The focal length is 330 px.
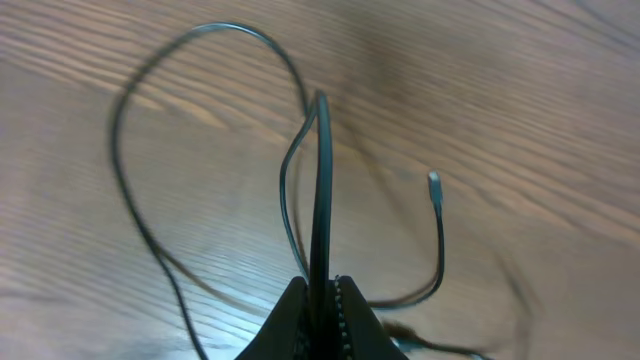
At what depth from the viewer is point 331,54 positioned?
12.27 inches

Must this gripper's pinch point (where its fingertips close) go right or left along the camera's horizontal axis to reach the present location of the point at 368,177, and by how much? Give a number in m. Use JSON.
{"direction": "right", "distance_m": 0.043}

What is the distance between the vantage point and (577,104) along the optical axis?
322mm

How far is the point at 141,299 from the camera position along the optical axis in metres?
0.277

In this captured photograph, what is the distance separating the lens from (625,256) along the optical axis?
0.307 m

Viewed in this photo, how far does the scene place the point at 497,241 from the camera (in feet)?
0.989

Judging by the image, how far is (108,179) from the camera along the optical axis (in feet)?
0.939

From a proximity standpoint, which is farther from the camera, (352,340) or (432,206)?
(432,206)

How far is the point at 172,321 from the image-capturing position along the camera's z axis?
277mm

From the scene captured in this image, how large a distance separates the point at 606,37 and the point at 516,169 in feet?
0.573

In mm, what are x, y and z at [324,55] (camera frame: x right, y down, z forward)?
(2, -120, 311)

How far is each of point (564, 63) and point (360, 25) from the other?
211 mm

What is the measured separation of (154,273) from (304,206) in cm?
14.2

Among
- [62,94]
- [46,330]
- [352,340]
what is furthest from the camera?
[62,94]

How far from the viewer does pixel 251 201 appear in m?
0.292

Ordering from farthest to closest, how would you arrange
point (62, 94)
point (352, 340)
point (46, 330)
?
1. point (62, 94)
2. point (46, 330)
3. point (352, 340)

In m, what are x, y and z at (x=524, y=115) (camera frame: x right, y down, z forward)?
(0.199, -0.064, 0.317)

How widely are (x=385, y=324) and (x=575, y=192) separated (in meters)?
0.223

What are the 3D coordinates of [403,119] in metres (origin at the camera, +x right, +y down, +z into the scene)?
(0.077, -0.058, 0.309)

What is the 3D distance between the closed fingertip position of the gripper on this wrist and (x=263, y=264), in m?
0.202

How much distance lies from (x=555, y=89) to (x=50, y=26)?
49.0 cm

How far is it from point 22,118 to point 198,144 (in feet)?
0.518

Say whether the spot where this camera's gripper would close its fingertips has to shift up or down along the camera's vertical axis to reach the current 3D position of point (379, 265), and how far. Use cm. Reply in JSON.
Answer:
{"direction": "down", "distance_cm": 4.3}

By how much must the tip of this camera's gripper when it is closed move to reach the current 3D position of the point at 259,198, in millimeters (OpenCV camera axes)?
(-56, -18, 197)

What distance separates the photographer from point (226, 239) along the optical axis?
287 mm

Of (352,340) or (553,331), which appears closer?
(352,340)
